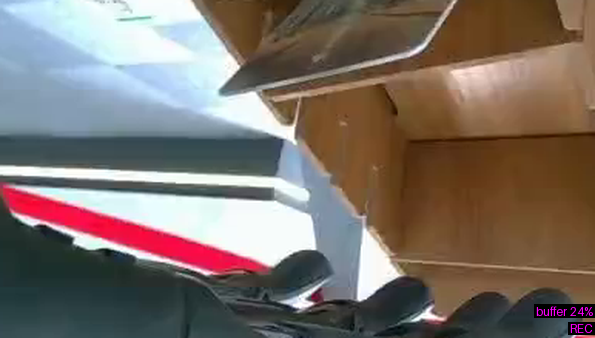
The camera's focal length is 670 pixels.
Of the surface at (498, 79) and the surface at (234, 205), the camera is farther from the surface at (234, 205).
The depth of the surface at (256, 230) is 332 centimetres.
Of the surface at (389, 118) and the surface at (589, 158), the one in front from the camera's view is the surface at (589, 158).
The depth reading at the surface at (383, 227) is 26 centimetres.
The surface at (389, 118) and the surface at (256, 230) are 309 centimetres apart.
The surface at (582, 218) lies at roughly 22 centimetres from the camera.
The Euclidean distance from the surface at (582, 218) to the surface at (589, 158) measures 2 centimetres.
